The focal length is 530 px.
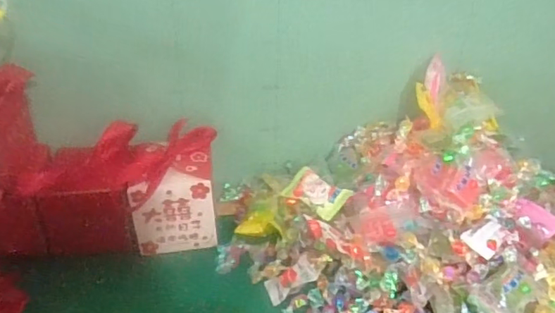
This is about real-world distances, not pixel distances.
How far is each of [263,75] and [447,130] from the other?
19.7 centimetres

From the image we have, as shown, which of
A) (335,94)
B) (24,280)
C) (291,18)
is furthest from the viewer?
(335,94)

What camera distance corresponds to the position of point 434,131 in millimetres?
546

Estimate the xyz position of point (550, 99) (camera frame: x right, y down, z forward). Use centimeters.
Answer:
(33.2, -6.9, 64.7)

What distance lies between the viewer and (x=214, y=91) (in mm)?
562

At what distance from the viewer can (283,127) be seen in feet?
1.974

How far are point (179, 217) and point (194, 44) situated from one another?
174 millimetres

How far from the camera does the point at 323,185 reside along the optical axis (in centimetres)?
55.8

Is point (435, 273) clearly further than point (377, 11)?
No

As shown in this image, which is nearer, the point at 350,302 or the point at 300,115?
the point at 350,302

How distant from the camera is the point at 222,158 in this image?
0.615 metres

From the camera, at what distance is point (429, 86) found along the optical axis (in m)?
0.560

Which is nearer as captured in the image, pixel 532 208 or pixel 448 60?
pixel 532 208

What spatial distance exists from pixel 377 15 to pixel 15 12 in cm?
35.3

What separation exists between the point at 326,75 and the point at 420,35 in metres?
0.109

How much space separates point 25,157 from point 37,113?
0.071 m

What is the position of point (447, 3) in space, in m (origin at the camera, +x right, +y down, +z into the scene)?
(0.177, -0.160, 0.555)

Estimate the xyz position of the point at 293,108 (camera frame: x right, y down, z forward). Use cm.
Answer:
(1.8, -5.3, 58.9)

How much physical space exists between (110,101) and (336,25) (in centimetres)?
24.7

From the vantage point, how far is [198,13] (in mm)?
514

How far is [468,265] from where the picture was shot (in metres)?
0.487

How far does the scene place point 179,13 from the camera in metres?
0.510

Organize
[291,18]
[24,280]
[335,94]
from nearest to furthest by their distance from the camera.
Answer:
[24,280] < [291,18] < [335,94]
